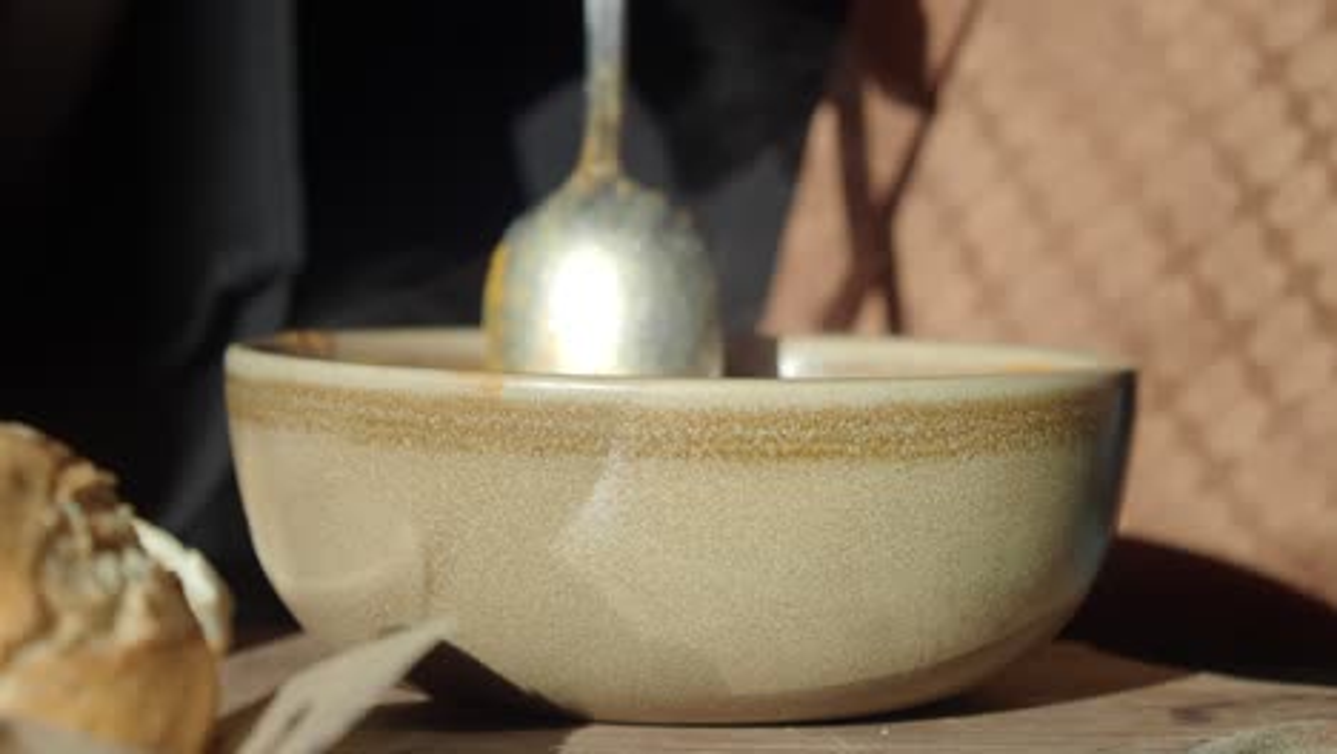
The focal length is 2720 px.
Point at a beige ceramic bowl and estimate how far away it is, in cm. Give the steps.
Pixel: (684, 512)
Edges: (247, 504), (1104, 529)
Span in pixels = √((1104 − 247)² + (529 − 504)²) = 857 px
Physical span ≈ 14.6 cm
Depth = focal length × physical span / span in pixels = 2720 × 14.6 / 857 = 46.3 cm
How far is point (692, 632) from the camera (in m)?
0.458
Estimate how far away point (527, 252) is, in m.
0.560
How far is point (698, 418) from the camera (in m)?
0.449
